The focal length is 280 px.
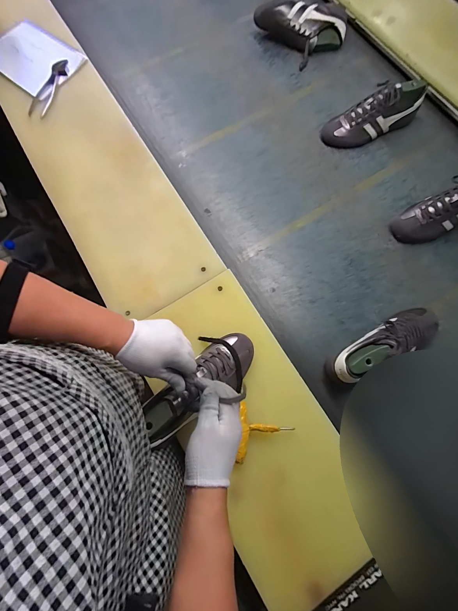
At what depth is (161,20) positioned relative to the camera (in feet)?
3.207

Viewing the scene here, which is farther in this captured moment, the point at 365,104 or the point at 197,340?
the point at 365,104

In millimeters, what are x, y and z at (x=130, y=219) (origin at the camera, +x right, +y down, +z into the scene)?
(-240, -211, 685)

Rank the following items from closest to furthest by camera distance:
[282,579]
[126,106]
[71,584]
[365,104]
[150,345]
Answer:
[71,584] → [150,345] → [282,579] → [365,104] → [126,106]

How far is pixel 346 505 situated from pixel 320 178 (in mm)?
751

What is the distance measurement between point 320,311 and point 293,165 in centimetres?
42.0

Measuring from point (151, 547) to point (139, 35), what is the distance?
1454mm

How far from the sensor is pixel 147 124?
820 millimetres

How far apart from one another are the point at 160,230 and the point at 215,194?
191 mm

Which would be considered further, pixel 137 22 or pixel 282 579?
pixel 137 22

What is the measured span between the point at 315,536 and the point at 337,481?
9.7 cm

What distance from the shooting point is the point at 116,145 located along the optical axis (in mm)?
740

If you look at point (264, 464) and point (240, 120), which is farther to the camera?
point (240, 120)

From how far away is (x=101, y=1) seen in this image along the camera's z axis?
39.81 inches

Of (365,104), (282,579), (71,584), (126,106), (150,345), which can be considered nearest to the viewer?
(71,584)

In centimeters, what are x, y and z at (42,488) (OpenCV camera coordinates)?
(-13.4, 13.2, 20.2)

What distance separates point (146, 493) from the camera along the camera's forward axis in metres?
0.350

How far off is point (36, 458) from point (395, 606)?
1.713 ft

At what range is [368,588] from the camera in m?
0.442

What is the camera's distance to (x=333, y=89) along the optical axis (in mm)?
867

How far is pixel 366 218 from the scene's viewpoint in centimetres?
72.6

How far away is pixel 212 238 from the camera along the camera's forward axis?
713mm

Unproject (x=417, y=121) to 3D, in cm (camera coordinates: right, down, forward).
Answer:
(54.2, -52.8, 80.7)
